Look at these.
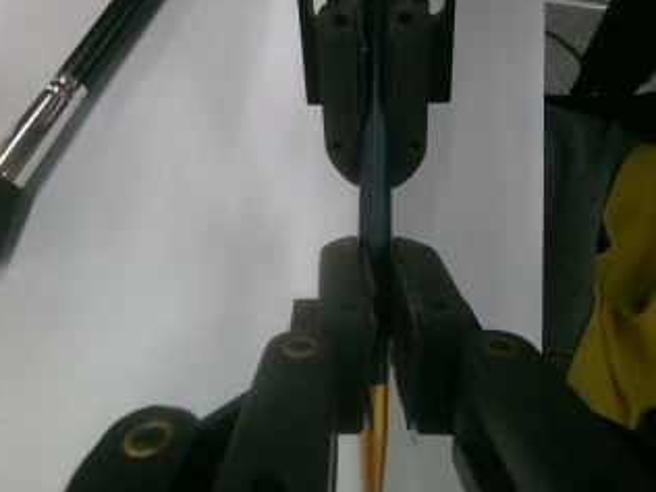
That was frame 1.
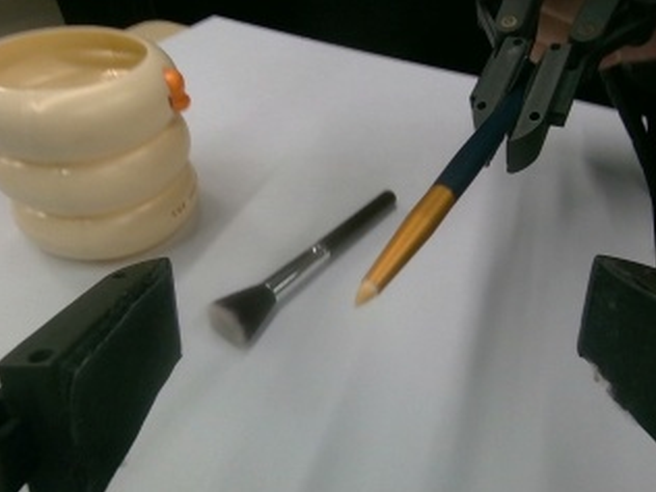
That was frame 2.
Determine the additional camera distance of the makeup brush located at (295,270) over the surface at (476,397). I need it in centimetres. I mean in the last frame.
About 3.8 centimeters.
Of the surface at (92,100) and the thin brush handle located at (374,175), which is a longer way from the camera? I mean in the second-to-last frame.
The surface at (92,100).
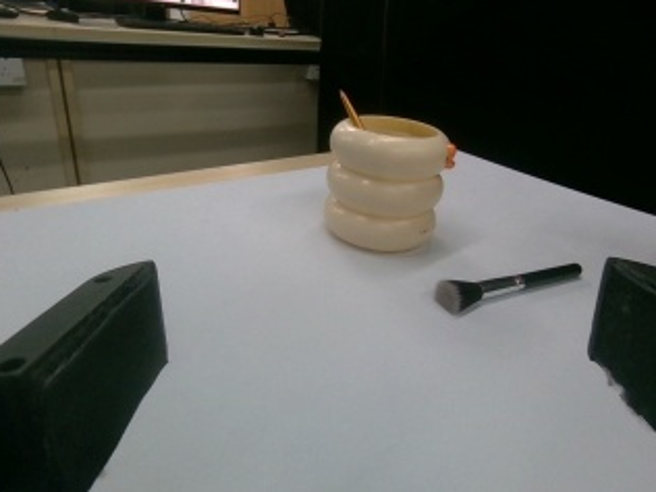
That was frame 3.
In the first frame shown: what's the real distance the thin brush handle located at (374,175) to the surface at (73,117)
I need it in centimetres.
About 14.1 centimeters.
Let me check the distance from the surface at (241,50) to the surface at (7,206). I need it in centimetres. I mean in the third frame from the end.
About 10.7 centimeters.
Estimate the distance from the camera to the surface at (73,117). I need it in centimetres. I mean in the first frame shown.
About 17.7 centimeters.
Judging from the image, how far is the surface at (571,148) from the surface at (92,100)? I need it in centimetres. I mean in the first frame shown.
About 26.3 centimeters.
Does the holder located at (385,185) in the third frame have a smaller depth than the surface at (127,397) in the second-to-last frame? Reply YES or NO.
NO.
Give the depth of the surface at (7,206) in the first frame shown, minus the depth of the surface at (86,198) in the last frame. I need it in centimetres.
-32.6 centimeters.
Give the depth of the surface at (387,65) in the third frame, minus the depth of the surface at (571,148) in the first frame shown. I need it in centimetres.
127.1 centimeters.
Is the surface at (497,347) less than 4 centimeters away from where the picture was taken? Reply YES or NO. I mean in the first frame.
NO.
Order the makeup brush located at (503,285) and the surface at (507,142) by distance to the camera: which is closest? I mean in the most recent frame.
The makeup brush located at (503,285).
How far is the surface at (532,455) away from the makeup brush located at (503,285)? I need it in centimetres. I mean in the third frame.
About 14.7 centimeters.
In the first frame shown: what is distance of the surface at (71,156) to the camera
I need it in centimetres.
About 17.2 centimeters.
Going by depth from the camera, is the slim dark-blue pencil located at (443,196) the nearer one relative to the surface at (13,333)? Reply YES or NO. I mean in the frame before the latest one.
YES.
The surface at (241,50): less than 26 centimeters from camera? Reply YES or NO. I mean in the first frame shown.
YES.
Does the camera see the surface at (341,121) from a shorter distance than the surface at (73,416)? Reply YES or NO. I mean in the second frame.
NO.
